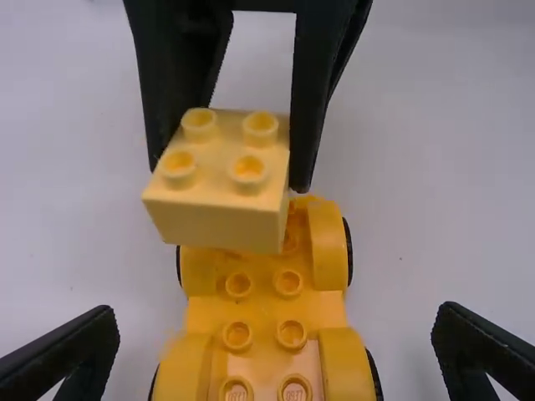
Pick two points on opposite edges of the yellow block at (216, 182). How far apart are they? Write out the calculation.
Physical span: about 4.0 cm
Opposite edges: (210, 246), (224, 109)
Span in the image = sqrt((224 - 210)^2 + (246 - 109)^2) = 138 px
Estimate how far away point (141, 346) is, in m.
0.121
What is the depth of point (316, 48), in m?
0.075
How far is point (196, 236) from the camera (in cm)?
8.4
